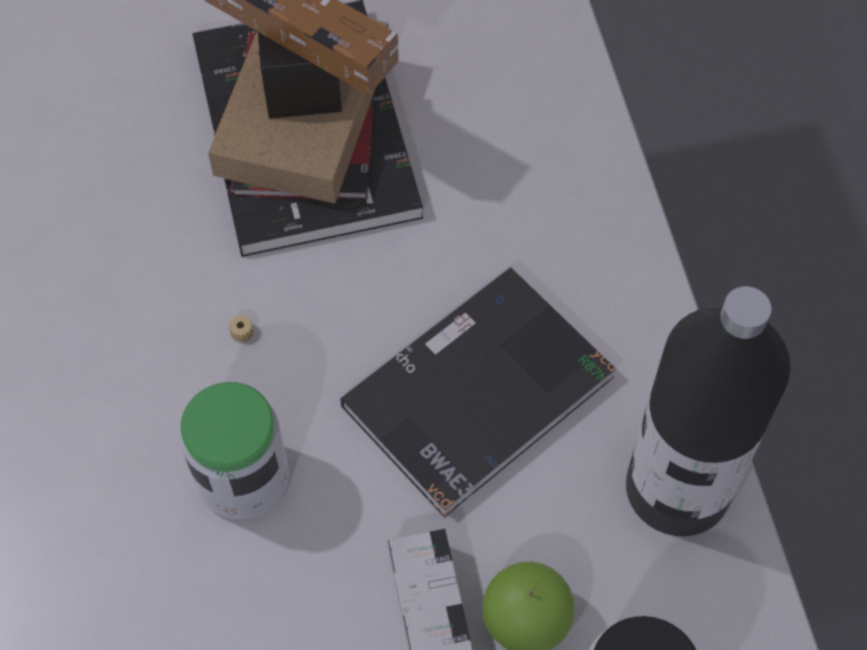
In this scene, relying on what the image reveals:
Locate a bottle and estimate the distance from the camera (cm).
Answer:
(706,413), 102.3 cm

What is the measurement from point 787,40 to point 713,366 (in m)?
1.530

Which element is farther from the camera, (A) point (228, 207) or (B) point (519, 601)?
(A) point (228, 207)

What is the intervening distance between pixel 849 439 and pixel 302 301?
1034 millimetres

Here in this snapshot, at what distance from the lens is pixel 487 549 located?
122.2 centimetres

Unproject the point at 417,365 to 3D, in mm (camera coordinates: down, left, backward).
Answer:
(34, 13, -1280)

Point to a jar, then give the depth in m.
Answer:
(234,450), 1.140 m

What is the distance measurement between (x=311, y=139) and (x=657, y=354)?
359mm

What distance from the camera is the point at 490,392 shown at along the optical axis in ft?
4.161

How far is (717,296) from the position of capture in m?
2.183

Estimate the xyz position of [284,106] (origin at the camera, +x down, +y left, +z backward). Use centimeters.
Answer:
(-19.2, 13.1, -132.5)

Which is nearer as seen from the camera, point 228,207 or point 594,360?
point 594,360

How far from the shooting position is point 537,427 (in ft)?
4.110

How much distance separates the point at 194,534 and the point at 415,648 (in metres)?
0.214

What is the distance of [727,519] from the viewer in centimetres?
123.4

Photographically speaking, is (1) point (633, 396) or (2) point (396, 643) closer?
(2) point (396, 643)

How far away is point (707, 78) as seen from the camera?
2.368m

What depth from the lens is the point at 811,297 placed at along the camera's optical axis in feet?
7.160

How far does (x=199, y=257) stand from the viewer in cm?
135.1
